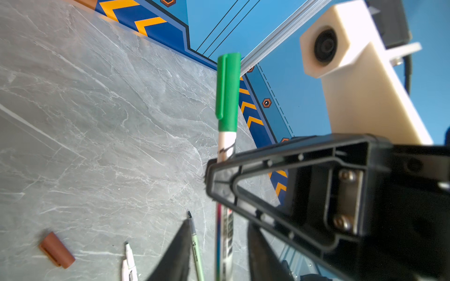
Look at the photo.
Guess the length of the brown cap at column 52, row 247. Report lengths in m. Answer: 0.040 meters
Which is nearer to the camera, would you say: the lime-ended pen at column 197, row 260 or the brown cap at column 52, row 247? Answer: the brown cap
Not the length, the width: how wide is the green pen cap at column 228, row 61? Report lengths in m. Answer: 0.012 meters
